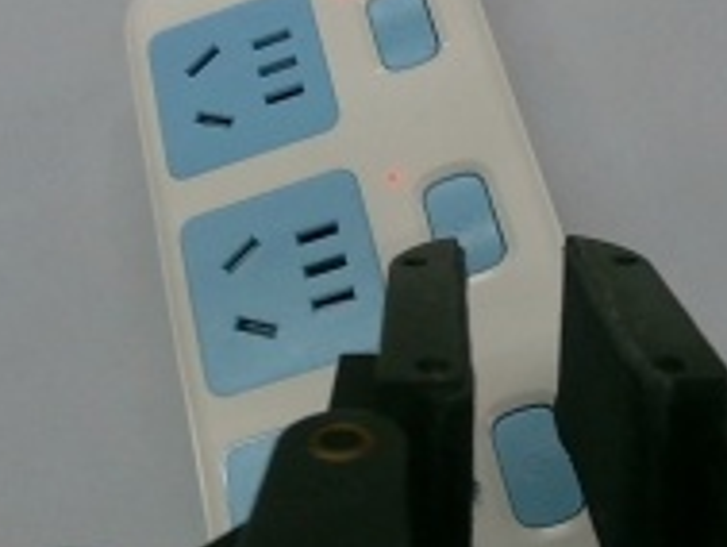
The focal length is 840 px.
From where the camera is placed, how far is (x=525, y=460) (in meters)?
0.129

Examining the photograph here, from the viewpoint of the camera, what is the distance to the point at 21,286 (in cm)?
19.7

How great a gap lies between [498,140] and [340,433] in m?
0.086

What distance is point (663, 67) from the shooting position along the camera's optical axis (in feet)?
0.562

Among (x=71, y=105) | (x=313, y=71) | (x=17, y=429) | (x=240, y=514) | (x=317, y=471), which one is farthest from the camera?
(x=71, y=105)

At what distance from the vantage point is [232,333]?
148 millimetres

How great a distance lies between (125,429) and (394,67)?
0.093 m

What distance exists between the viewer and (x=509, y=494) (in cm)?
12.8

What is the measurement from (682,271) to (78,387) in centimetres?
12.8

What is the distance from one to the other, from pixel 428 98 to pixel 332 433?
0.301ft

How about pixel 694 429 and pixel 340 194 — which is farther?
pixel 340 194

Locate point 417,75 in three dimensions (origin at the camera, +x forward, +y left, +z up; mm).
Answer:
(154, -10, 37)

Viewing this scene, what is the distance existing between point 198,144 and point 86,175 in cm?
5.3

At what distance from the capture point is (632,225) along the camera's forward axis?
0.164 m

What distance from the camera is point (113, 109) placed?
0.674ft

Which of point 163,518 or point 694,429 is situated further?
point 163,518

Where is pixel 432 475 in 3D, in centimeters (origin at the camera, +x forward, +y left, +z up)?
(7.5, -0.6, -1.8)

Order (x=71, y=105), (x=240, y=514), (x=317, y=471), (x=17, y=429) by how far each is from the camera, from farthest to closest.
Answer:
(x=71, y=105) > (x=17, y=429) > (x=240, y=514) > (x=317, y=471)

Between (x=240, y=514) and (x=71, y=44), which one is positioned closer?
(x=240, y=514)

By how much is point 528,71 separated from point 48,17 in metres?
0.125

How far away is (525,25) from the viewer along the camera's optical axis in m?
0.183

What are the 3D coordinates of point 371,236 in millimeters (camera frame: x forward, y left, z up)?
(146, -2, 6)

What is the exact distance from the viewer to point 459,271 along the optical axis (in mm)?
95
